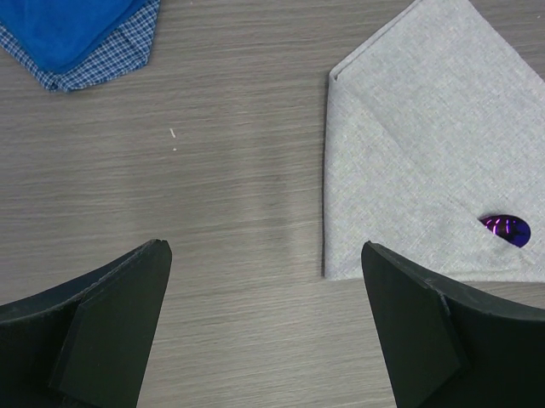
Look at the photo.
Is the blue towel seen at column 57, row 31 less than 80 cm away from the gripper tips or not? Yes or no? yes
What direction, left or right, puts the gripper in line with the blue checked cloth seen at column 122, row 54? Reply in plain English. Relative to the end effector, the blue checked cloth seen at column 122, row 54 falls on the left.
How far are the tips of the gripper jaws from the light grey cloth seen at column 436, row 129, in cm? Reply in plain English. The light grey cloth seen at column 436, row 129 is located 30.6 cm from the end effector's fingertips.
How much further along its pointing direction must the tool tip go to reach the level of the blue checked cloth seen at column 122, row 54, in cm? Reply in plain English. Along the gripper's pointing direction, the blue checked cloth seen at column 122, row 54 lies ahead of the fingertips by 26.2 cm.
